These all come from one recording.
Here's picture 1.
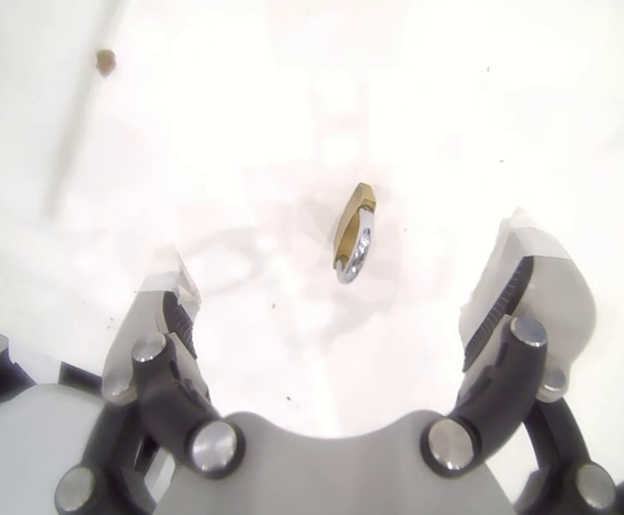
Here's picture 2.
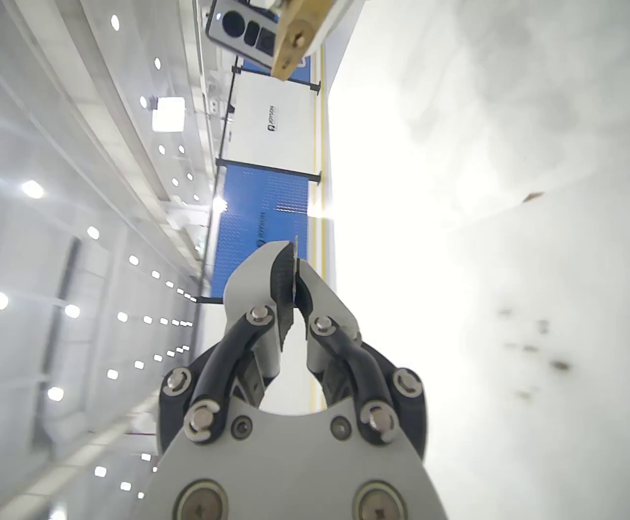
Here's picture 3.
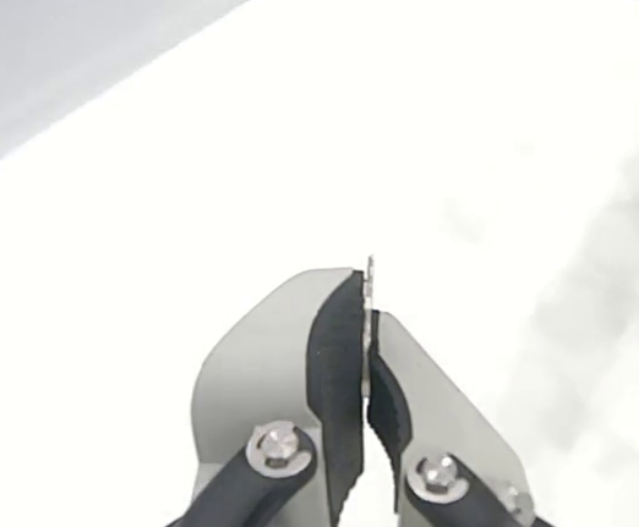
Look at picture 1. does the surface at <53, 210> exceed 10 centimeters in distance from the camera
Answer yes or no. Yes.
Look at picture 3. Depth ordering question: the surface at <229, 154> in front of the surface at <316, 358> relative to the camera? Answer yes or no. No.
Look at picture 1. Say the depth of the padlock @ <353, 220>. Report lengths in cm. Roughly 16.9 centimeters.
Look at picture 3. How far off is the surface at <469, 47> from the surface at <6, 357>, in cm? Roughly 43.4 centimeters.
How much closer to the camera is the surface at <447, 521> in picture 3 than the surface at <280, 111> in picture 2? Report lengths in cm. 264.4 centimeters.
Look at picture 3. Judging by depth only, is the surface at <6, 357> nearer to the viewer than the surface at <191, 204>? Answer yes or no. Yes.
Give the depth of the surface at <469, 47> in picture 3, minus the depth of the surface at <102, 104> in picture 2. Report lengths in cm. -314.0 centimeters.
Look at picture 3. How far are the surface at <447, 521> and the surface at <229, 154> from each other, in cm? Roughly 36.2 centimeters.
